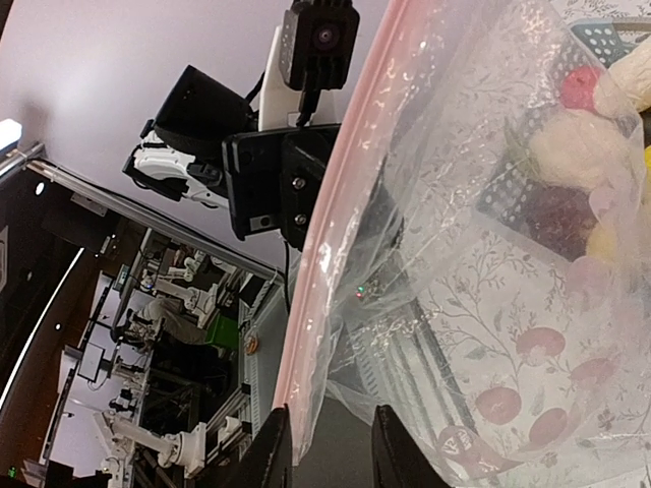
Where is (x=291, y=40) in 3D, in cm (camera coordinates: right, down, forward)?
(-1.8, -10.3, 15.5)

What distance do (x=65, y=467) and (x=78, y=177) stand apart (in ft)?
9.837

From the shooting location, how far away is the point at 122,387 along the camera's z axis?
2933mm

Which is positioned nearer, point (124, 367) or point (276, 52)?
point (276, 52)

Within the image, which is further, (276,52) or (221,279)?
(221,279)

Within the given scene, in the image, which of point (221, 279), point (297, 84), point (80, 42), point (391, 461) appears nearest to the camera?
point (391, 461)

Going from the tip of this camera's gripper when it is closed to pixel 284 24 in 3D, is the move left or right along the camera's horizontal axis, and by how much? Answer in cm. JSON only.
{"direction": "left", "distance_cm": 2.4}

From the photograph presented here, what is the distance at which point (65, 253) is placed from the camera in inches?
149.23

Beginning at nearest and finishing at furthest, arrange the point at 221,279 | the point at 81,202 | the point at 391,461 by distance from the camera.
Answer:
the point at 391,461, the point at 81,202, the point at 221,279

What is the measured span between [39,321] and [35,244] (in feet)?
3.167

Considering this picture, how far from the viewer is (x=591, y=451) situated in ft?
0.650

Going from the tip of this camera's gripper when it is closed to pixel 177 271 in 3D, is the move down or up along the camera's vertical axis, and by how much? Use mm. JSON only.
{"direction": "down", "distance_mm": 67}

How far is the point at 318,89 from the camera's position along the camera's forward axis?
17.6cm

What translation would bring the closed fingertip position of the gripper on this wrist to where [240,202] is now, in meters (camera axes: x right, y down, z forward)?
(-0.052, -0.075, 0.105)

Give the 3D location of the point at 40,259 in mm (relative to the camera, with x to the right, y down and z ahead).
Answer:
(-3660, 226, 3367)

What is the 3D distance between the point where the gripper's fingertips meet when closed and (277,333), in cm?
74.3

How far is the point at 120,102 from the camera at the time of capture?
601 millimetres

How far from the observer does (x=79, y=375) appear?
274.5 centimetres

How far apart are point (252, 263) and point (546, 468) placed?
760mm

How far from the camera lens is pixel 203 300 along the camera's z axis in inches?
54.49

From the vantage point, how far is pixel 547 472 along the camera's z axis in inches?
8.71

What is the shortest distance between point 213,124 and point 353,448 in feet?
1.488

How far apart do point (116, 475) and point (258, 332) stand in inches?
21.28

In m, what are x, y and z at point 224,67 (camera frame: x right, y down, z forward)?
(-0.204, -0.345, 0.607)

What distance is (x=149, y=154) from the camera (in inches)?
16.50

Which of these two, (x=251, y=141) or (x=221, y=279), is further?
(x=221, y=279)

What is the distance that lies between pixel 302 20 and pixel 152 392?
12.369ft
